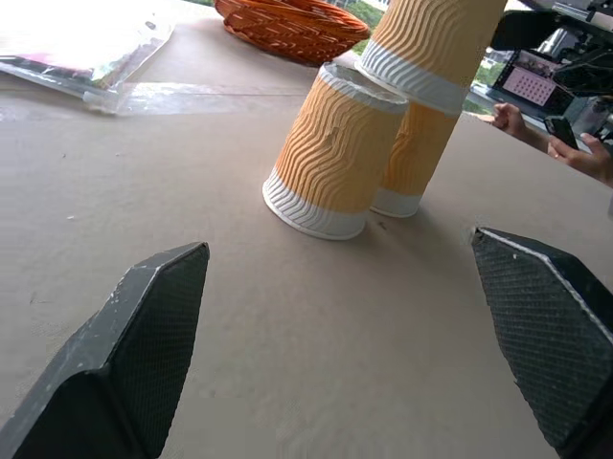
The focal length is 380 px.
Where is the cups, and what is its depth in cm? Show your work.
Location: (330, 152)
Edge pixels: (290, 132), (381, 177)
Apparent span = √((381 − 290)² + (177 − 132)²) = 102 px
True span ≈ 6.0 cm
Distance from the camera = focal length × true span ÷ apparent span = 380 × 6.0 ÷ 102 = 22.4 cm
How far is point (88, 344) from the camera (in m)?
0.059
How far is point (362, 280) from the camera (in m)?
0.204
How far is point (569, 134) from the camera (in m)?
0.801
